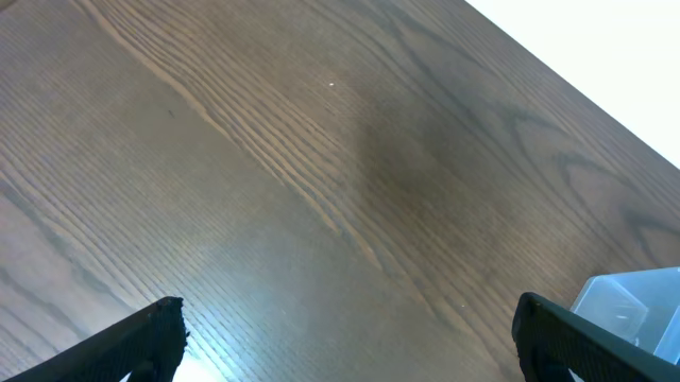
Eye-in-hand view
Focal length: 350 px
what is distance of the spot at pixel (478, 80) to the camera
43.8 cm

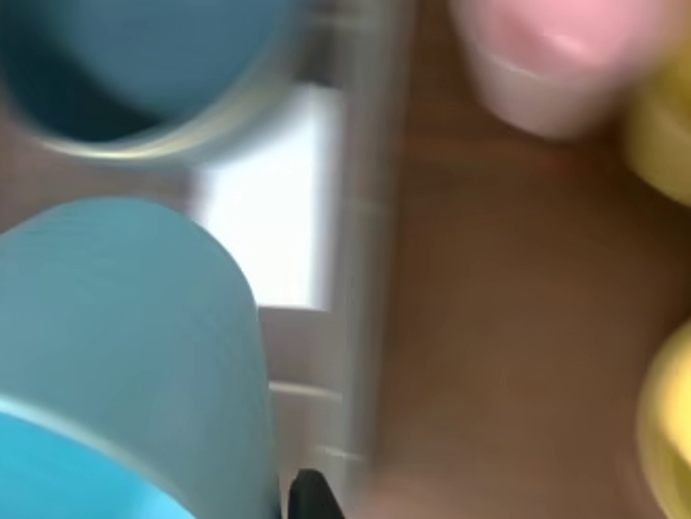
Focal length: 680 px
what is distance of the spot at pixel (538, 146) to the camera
35.9 cm

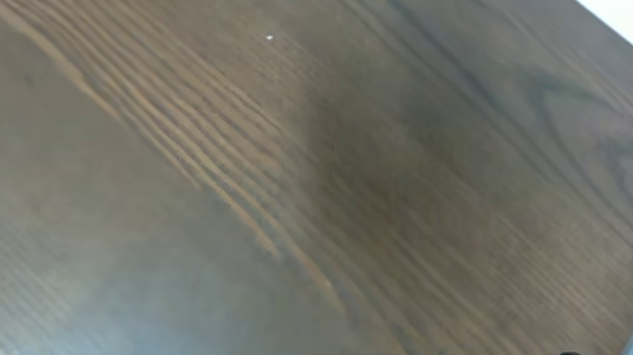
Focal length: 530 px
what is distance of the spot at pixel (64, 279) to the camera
34.7 cm

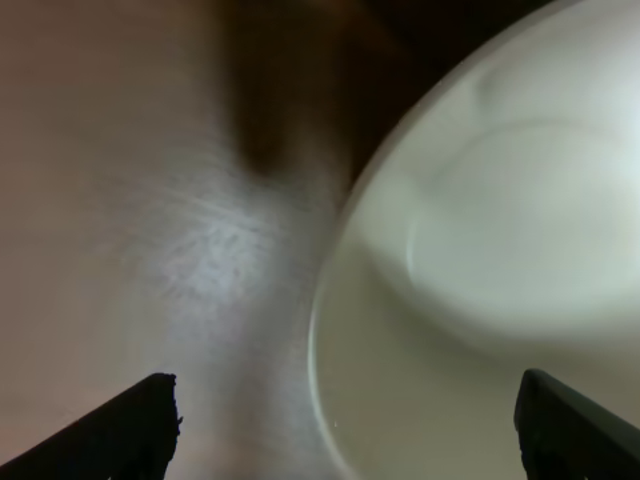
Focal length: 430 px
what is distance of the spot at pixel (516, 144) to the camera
15.0 cm

